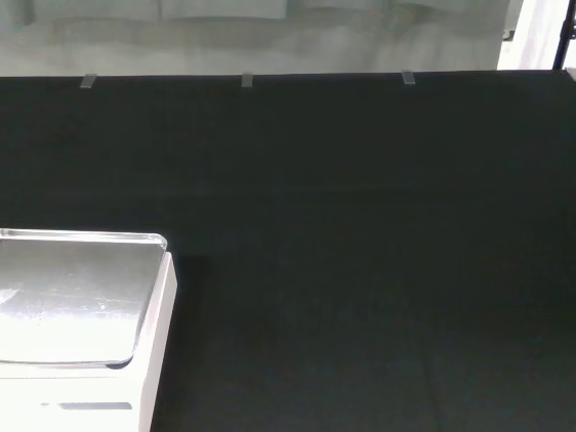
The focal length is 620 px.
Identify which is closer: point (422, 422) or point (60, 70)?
point (422, 422)

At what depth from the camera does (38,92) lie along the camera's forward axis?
0.999 metres

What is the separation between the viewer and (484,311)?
2.147 feet

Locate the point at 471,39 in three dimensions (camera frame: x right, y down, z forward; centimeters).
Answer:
(41.6, -40.1, 142.8)

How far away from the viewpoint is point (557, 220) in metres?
0.766

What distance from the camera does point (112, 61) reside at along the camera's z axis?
135.9 cm

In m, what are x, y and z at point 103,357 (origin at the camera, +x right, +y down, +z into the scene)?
(-0.150, 0.115, 0.510)

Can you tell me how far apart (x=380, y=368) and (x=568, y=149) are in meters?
0.477

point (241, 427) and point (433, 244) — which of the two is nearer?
point (241, 427)

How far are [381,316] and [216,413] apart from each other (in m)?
0.196

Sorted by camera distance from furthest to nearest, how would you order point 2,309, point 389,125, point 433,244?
point 389,125, point 433,244, point 2,309

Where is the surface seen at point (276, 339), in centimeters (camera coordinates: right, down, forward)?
(-1.2, 12.4, 62.6)

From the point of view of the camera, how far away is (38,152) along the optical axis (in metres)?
0.875

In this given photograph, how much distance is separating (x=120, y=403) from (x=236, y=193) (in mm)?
355

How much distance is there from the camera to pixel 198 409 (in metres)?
0.566

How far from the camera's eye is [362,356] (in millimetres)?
610

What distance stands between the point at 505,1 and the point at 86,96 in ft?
3.021

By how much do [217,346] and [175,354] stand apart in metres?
0.041

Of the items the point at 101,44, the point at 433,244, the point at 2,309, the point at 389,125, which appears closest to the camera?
the point at 2,309

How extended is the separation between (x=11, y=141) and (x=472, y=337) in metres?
0.672

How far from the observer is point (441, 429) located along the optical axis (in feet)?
1.810

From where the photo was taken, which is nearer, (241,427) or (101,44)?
(241,427)

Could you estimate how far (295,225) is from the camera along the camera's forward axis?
2.486 ft
